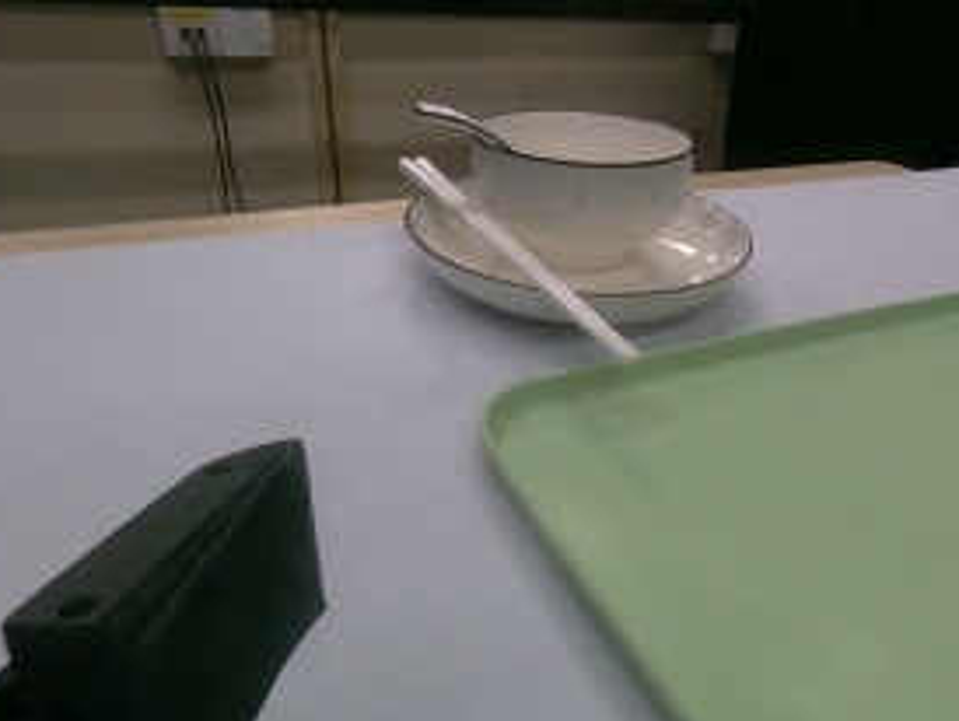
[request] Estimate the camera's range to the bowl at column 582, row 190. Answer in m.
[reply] 0.346 metres.
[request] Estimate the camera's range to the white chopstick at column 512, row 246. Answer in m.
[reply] 0.349 metres.
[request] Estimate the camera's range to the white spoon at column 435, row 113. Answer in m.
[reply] 0.349 metres.
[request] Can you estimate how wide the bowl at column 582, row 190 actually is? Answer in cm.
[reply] 10.1 centimetres.
